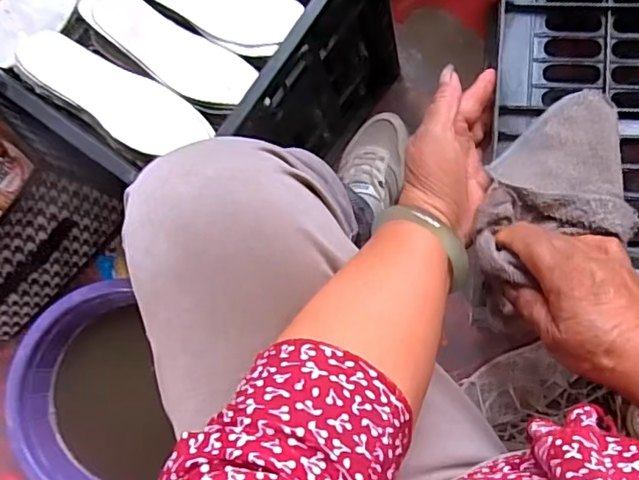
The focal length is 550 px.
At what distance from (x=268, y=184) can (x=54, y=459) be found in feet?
1.98

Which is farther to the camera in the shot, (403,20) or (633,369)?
(403,20)

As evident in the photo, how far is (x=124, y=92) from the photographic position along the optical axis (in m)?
0.61

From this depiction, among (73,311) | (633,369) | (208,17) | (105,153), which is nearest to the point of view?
(633,369)

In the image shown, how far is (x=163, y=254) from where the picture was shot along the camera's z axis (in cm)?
31.4

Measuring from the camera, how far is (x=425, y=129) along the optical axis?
37.7cm

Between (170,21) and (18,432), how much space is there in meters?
0.54

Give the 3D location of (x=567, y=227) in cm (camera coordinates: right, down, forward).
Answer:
(18.4, -1.0, 38.9)

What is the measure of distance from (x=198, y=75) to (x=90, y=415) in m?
0.49

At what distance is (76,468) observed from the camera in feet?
2.47

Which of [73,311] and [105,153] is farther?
[73,311]

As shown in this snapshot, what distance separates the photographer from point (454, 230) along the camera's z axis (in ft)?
1.21

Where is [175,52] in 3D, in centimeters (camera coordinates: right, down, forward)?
(-14.6, -19.3, 63.1)

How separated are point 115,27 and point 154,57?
64mm

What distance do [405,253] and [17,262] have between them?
0.61 metres

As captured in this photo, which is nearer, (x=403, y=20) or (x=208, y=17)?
(x=208, y=17)

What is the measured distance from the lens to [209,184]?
31.9 centimetres

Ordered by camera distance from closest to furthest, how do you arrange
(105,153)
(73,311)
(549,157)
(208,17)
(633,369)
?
(633,369) → (549,157) → (105,153) → (208,17) → (73,311)

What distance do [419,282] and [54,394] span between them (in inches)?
24.90

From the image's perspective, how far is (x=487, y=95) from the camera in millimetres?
422

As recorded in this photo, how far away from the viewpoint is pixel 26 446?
732mm

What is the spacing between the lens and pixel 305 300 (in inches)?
12.84

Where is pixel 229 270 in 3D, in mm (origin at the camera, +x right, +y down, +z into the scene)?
(-47, 18, 310)
